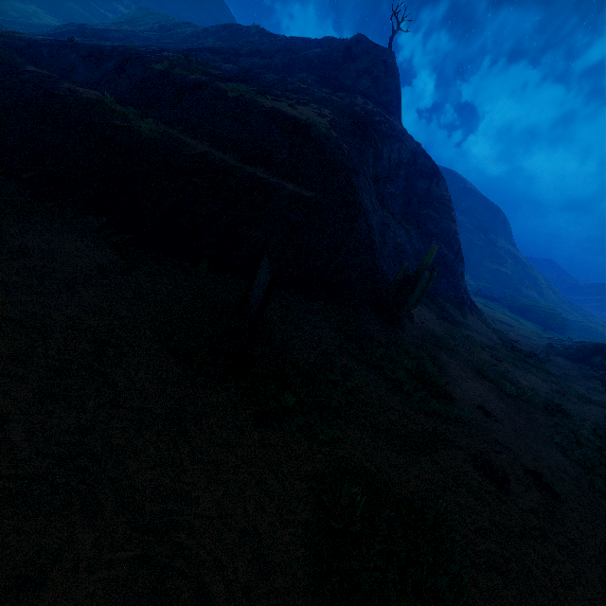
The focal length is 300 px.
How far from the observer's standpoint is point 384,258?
1898cm

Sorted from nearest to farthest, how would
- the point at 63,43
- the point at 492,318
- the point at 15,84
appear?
the point at 15,84 < the point at 63,43 < the point at 492,318

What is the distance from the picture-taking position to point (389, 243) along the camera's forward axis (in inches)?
822

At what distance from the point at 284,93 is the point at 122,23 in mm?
52487

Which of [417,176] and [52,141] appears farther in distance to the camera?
[417,176]

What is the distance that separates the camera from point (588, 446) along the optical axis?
35.5 feet

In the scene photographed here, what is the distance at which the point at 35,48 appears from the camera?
2097 cm

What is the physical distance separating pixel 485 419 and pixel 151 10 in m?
80.6

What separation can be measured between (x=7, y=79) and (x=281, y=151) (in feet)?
38.6

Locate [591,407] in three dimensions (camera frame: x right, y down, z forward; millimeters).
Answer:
(15091, 5476, 15859)

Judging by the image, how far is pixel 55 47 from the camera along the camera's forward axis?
2111 cm

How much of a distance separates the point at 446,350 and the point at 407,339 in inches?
92.2

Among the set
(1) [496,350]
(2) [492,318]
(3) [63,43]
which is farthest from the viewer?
(2) [492,318]

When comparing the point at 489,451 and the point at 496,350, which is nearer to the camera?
the point at 489,451

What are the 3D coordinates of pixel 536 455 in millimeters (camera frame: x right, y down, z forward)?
(6518, 4270, 8461)

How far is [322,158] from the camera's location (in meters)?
14.6

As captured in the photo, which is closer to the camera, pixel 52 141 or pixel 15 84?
pixel 52 141

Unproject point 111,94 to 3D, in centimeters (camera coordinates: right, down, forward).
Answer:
(-1046, -1139, 1653)

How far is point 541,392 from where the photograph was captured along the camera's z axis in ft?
46.4

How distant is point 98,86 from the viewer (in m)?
20.2

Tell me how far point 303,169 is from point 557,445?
14.2 meters

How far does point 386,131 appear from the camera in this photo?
2478 cm

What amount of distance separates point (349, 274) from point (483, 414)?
7.37 metres
